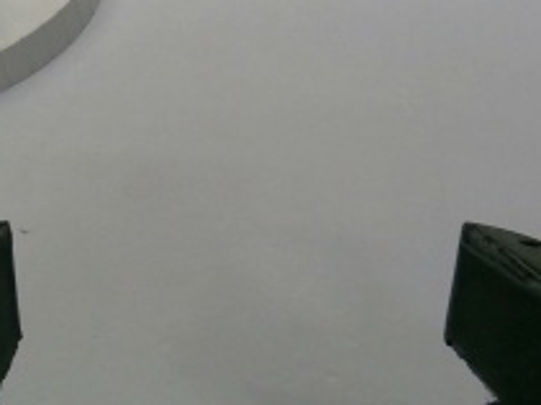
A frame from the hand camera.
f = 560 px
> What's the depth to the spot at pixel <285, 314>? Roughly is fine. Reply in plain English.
Roughly 6 inches.
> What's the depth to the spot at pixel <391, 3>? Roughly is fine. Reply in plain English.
Depth: 9 inches.
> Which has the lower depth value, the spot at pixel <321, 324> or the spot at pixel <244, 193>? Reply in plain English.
That's the spot at pixel <321, 324>.
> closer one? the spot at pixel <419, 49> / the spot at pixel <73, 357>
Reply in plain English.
The spot at pixel <73, 357> is closer.
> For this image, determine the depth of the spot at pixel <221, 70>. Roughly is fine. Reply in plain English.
It's about 8 inches away.
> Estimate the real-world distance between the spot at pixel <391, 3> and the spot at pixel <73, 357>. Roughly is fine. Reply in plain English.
approx 7 inches
